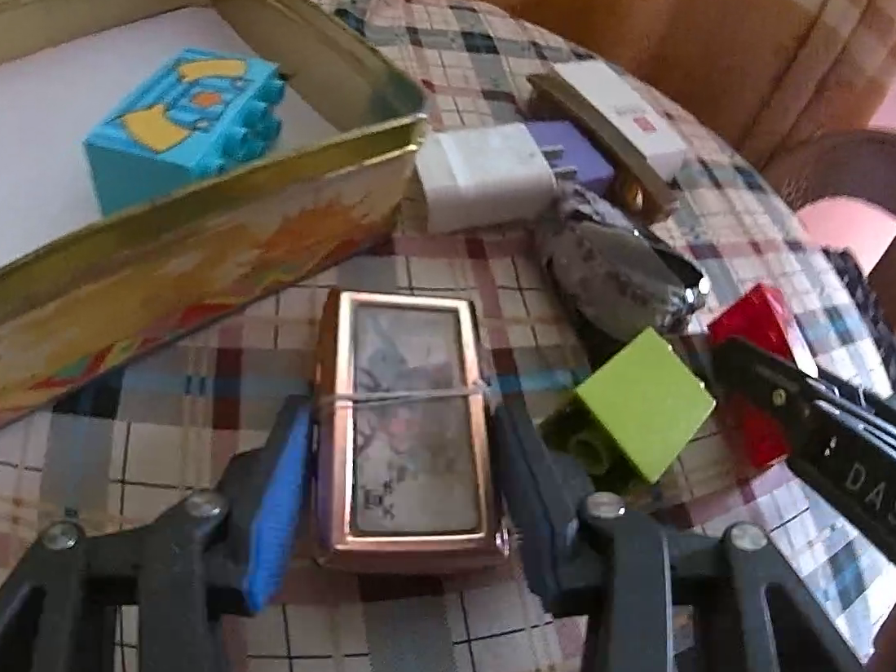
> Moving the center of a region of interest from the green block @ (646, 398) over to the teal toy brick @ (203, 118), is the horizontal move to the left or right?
left
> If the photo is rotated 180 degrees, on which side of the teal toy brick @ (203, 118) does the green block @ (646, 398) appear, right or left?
left
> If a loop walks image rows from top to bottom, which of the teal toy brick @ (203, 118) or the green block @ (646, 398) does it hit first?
the teal toy brick
